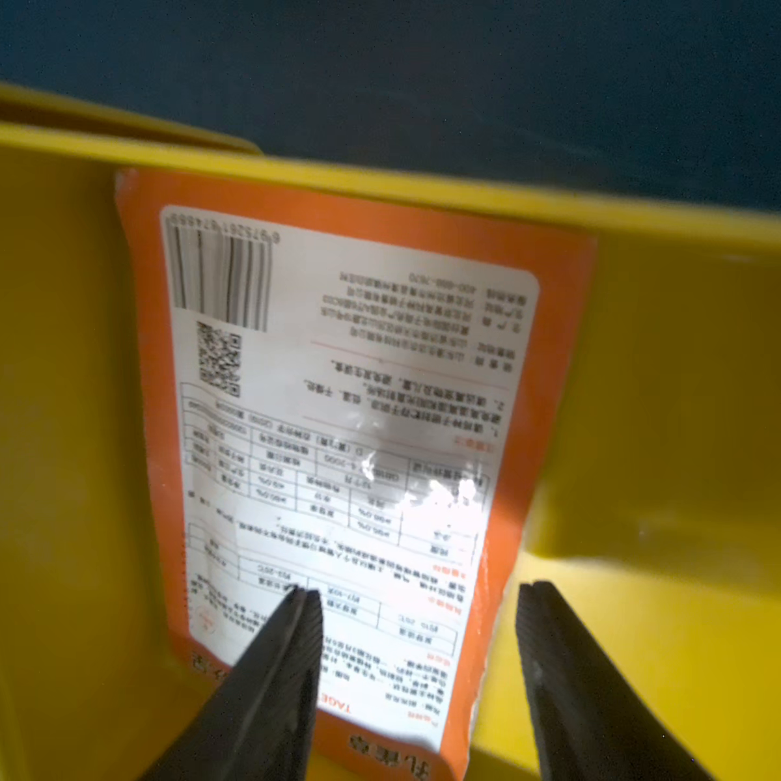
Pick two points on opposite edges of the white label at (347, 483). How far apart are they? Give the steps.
Actual size ~ 7.6 cm
Edges: (182, 451), (489, 512)
Size in pixels = sqrt((489 - 182)**2 + (512 - 451)**2) = 313 px
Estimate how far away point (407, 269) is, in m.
0.082
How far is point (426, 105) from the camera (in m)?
0.095
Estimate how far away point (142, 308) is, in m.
0.099
